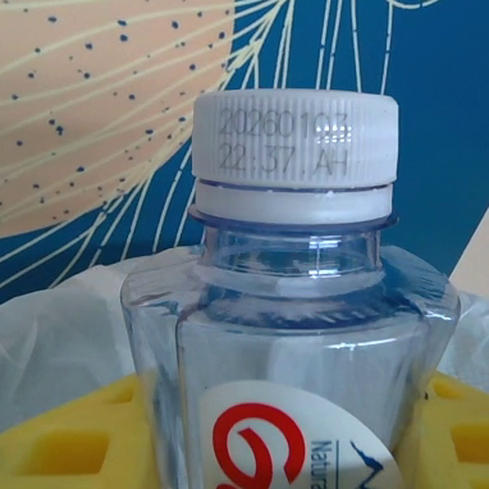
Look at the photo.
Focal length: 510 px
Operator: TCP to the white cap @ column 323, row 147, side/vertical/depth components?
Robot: Right by 0.5 centimeters, up by 5.0 centimeters and back by 0.3 centimeters.
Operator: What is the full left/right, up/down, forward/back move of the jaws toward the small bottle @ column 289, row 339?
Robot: Right by 0.0 centimeters, up by 3.1 centimeters and back by 2.0 centimeters.
